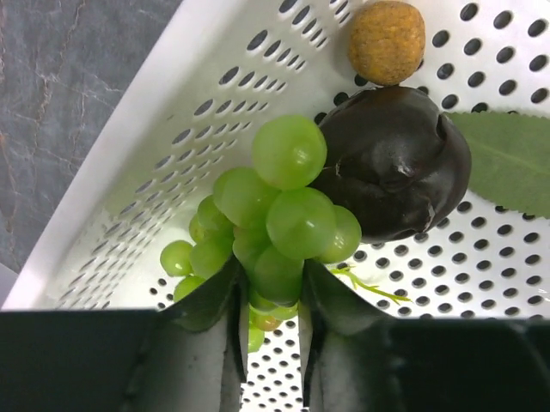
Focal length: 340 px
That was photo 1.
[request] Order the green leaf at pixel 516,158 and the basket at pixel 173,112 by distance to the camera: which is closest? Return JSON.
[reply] {"estimate": "basket"}
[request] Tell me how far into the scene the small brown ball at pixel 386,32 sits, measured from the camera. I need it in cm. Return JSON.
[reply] {"estimate_cm": 11.0}
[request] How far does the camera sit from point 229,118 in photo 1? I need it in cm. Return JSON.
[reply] {"estimate_cm": 11.6}
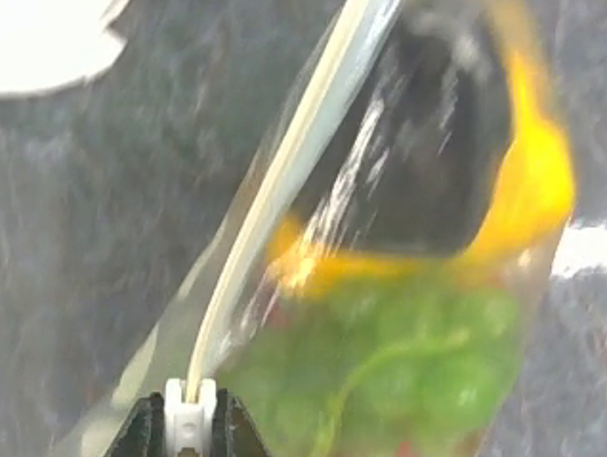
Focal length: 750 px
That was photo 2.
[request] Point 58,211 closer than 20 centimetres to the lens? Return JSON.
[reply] {"estimate": false}
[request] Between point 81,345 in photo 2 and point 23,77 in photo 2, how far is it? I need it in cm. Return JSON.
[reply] {"estimate_cm": 15.1}
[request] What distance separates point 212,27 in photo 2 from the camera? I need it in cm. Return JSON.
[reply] {"estimate_cm": 41.7}
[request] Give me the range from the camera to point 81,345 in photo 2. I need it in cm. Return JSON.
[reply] {"estimate_cm": 37.8}
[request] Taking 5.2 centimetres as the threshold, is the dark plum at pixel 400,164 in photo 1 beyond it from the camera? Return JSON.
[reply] {"estimate": true}
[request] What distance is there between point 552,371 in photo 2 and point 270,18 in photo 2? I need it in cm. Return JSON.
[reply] {"estimate_cm": 22.9}
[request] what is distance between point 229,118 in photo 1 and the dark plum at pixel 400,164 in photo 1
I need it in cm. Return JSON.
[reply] {"estimate_cm": 5.8}
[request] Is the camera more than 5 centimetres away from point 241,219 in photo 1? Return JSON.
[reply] {"estimate": true}
